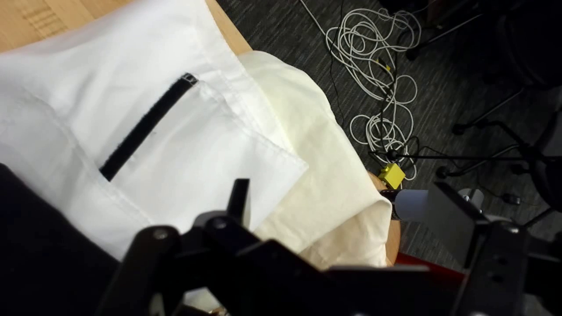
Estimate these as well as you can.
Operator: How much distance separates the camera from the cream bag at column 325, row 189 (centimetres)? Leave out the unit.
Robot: 30.1
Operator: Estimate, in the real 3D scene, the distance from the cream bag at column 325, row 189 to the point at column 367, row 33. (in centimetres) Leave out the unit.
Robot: 154.4
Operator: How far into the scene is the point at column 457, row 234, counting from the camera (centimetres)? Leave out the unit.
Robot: 13.3
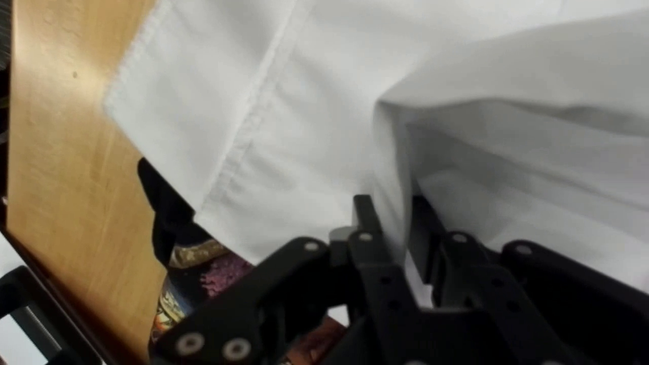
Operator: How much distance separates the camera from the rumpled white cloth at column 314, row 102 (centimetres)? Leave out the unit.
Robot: 16.0
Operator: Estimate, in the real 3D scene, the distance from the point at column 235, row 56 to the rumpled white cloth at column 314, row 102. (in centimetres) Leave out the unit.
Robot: 4.0
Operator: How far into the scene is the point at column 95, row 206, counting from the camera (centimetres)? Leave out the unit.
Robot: 31.7
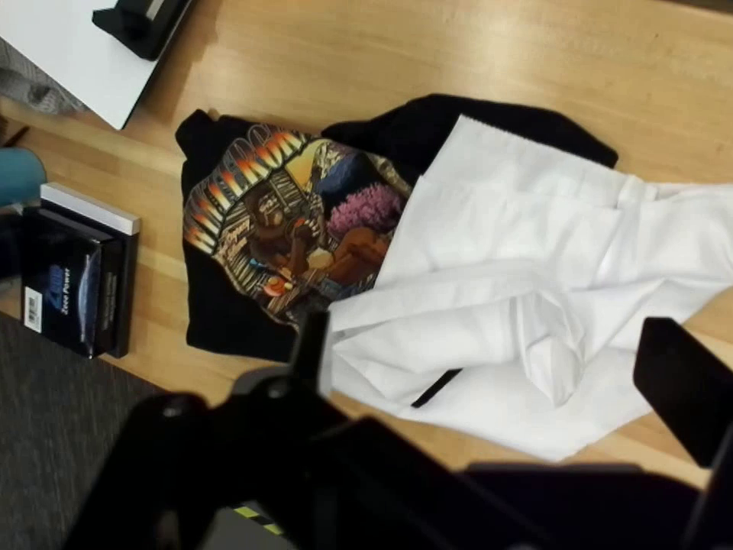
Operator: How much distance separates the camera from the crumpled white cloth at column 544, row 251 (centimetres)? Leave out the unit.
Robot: 50.4
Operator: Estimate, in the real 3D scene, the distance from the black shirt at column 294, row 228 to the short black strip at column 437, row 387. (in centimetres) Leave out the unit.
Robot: 23.1
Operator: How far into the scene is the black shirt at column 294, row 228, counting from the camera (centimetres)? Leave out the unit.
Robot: 56.6
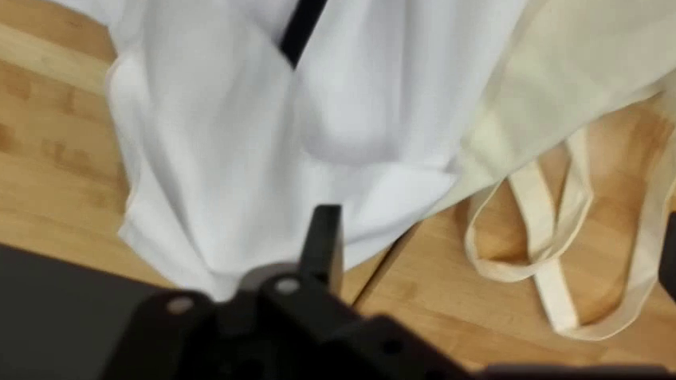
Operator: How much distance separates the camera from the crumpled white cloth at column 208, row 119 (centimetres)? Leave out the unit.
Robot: 33.5
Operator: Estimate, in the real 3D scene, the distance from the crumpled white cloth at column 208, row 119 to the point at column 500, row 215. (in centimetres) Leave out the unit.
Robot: 25.8
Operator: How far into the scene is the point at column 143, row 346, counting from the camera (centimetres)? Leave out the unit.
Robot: 9.9
